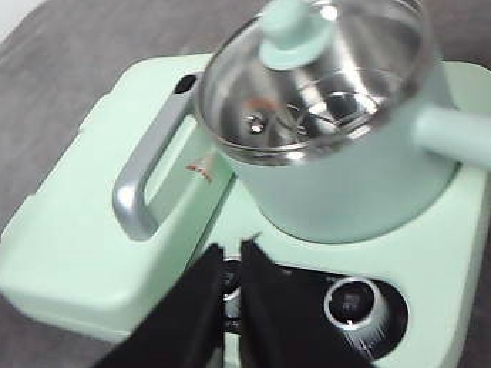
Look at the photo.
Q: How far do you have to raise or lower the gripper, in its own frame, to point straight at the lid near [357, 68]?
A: Down: 2.4 in.
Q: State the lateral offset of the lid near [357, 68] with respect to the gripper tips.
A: Right: 3.5 in.
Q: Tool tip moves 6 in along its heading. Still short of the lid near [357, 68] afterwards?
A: Yes.
